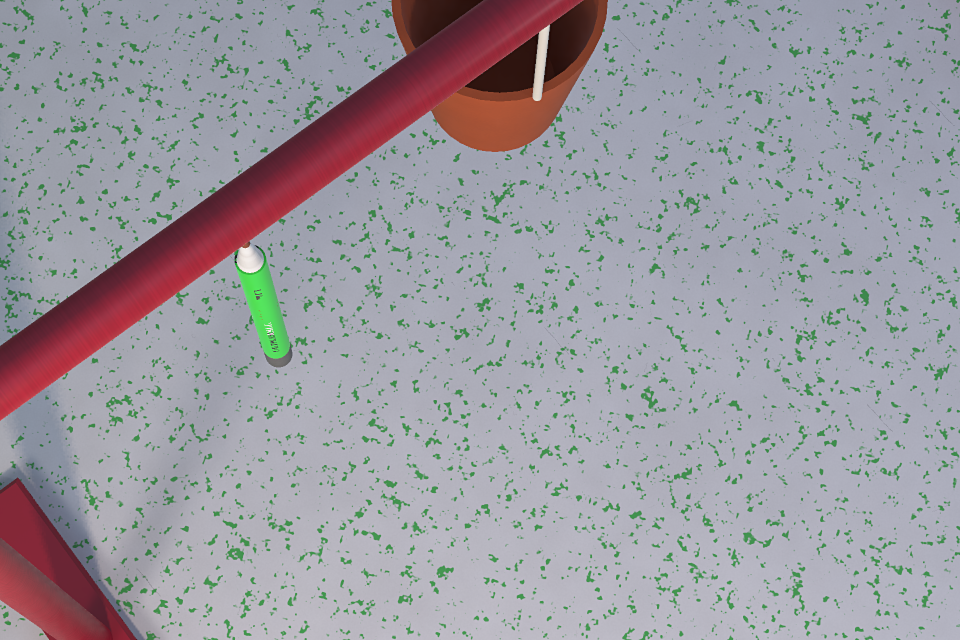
Which has more distance from the camera: point (64, 639) or the pen @ (263, 304)?
point (64, 639)
camera to point (5, 498) distance pls
In centimetres, please. A rough figure will do.
~101 centimeters
How far from the camera would you say point (145, 225) is, in centimetres? A rough figure will do.
~105 centimeters
In three-dimensional space, how far apart are point (145, 225) and point (392, 277), in centimetres? A rough figure will do.
~12 centimeters
